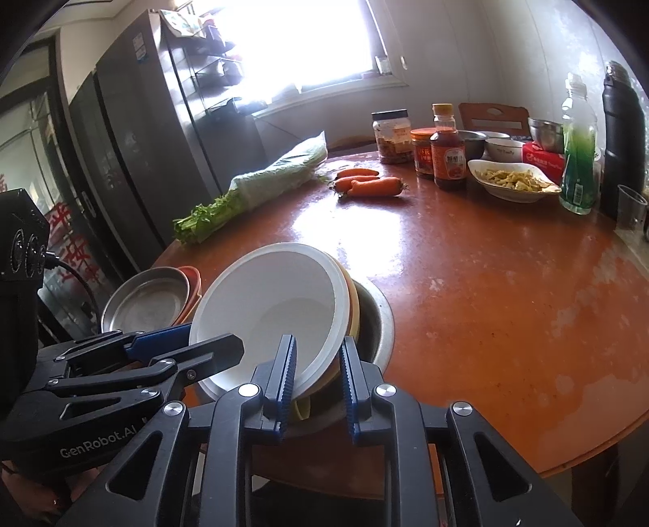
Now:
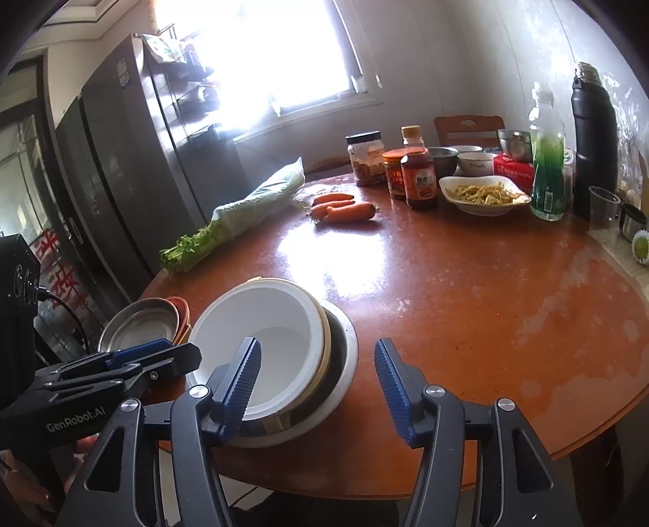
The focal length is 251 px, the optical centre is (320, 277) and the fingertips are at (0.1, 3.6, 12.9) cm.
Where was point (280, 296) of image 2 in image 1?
[302, 262]
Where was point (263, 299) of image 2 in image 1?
[283, 265]
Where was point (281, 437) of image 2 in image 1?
[304, 428]
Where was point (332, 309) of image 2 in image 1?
[362, 281]
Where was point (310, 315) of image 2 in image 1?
[336, 286]
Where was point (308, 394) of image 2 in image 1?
[331, 378]
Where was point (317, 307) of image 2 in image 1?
[345, 276]
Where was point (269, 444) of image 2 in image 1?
[288, 437]
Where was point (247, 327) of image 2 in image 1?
[264, 298]
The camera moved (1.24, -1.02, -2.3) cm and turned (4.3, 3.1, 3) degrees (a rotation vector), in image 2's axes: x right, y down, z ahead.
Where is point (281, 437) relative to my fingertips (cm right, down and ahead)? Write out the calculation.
Match in image 1: (304, 428)
Lens distortion: too large to triangulate
Depth by eye ≈ 12.5 cm
Right of the camera ≈ -2.3 cm
Down from the camera ≈ 9.4 cm
Offset = (right, down, depth) - fingertips = (-2.3, 9.4, 12.5) - (0.1, 3.6, 12.9) = (-2.4, 5.8, -0.4) cm
Would the fingertips close on that exact spot? no
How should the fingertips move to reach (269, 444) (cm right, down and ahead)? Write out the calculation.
Match in image 1: (288, 437)
Lens distortion: too large to triangulate
Depth by eye ≈ 12.3 cm
Right of the camera ≈ -3.0 cm
Down from the camera ≈ 10.0 cm
Offset = (right, down, depth) - fingertips = (-3.0, 10.0, 12.3) - (0.1, 3.6, 12.9) = (-3.1, 6.4, -0.6) cm
Would the fingertips close on that exact spot? no
